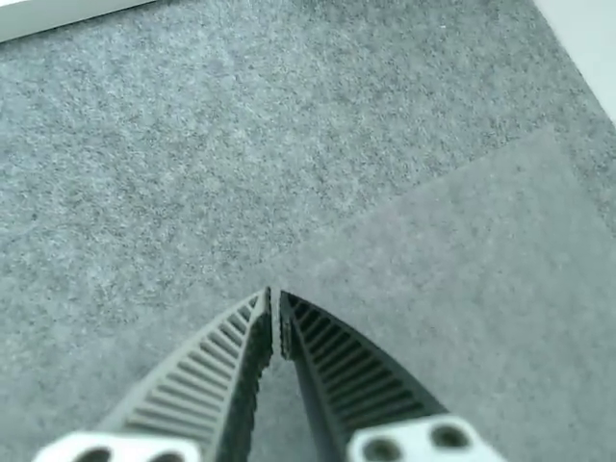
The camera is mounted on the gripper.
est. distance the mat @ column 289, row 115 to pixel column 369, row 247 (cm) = 9
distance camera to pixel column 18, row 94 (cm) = 20
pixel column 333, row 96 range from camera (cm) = 26
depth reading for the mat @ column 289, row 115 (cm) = 25
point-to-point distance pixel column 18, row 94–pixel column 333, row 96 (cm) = 16
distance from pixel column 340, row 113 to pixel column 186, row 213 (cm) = 11
